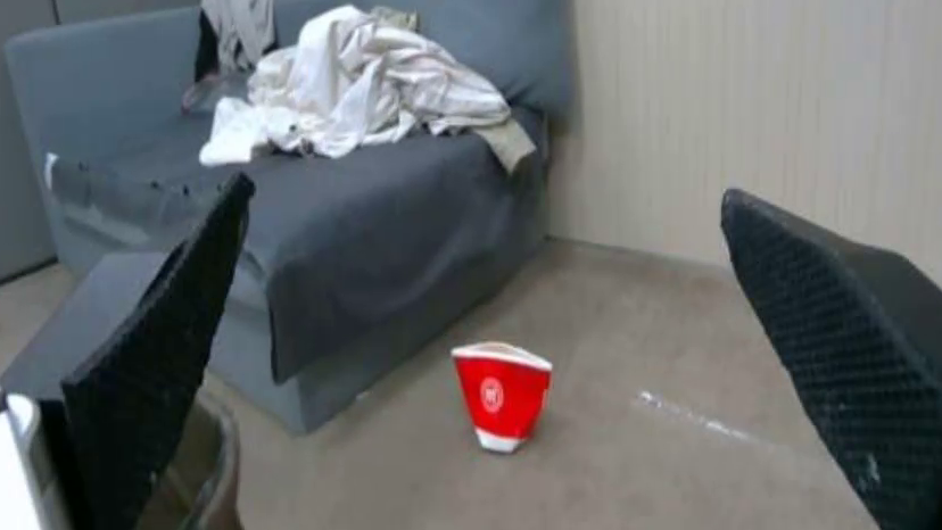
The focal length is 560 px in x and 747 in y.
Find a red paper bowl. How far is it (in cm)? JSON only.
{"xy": [503, 379], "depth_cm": 78.7}
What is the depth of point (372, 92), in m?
1.13
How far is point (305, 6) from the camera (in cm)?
155.9
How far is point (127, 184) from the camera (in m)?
1.11
